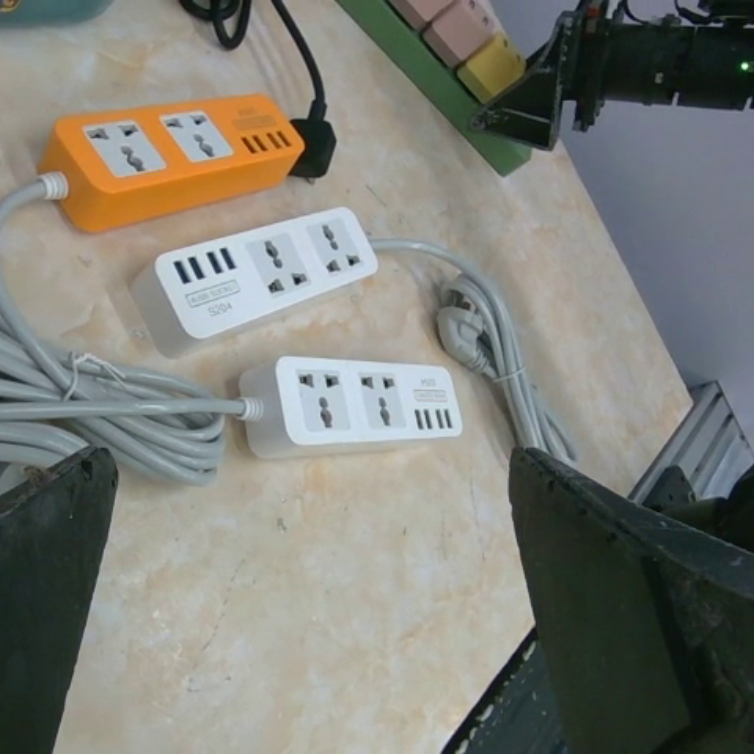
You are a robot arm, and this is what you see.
Is the orange power strip at column 153, row 161 at a distance of less than 18 inches from the tips of the gripper fingers? (Y/N)
Y
The white power strip at column 236, row 278: left or right of the hand?
left
How much farther forward along the gripper's pointing direction is the white power strip at column 236, row 278 than the fingertips in inches?
7.7
Could you tell me how far to the left or right the black plug is from the fingers in inches?
0.1 right
In the direction the fingers point, how far is the black plug ahead of the jaws in inches?
13.1
